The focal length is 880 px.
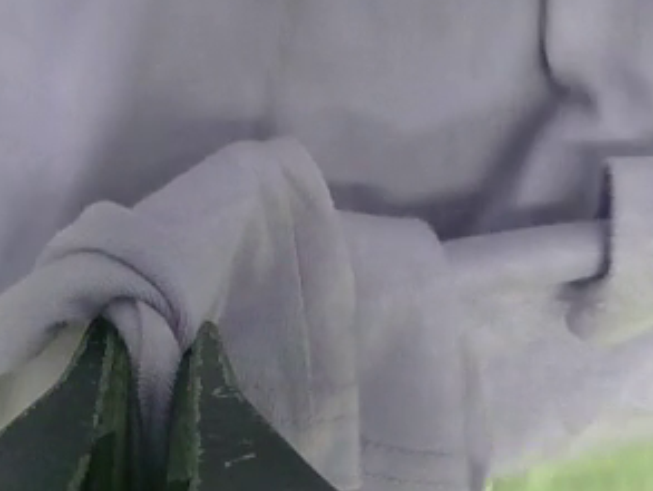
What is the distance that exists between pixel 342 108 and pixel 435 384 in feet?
0.22

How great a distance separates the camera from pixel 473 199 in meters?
0.23

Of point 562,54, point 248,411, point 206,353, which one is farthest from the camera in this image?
point 562,54

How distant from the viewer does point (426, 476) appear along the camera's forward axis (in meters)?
0.19

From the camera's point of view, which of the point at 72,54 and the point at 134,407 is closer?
the point at 134,407

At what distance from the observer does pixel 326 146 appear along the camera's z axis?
21.4 centimetres

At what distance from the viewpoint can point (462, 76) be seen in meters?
0.22

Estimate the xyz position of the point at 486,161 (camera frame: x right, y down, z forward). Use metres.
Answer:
(0.041, -0.022, 0.232)

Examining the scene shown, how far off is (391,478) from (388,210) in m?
0.07

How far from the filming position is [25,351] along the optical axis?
5.55 inches

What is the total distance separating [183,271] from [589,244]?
102 mm

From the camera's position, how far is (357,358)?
0.19 meters

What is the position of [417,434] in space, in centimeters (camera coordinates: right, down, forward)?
(1.9, 4.0, 19.3)

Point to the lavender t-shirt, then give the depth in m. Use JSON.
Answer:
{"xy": [384, 27], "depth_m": 0.208}

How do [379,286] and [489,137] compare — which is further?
[489,137]

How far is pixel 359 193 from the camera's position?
22.2cm

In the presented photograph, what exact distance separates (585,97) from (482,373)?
76 mm

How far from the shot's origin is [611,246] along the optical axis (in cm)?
19.8
